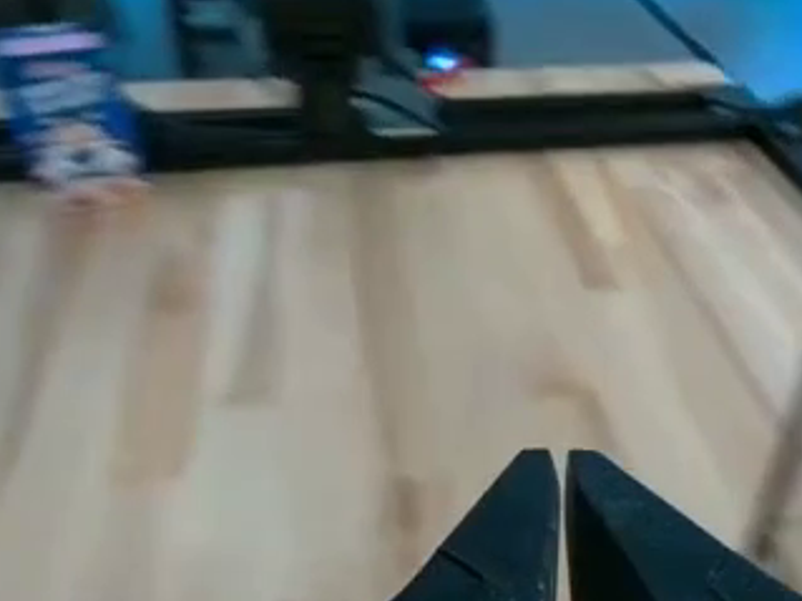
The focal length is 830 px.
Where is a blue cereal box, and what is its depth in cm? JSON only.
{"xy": [69, 116], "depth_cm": 55.0}
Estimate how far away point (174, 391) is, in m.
0.455
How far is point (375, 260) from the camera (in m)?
0.561
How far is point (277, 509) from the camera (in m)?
0.395
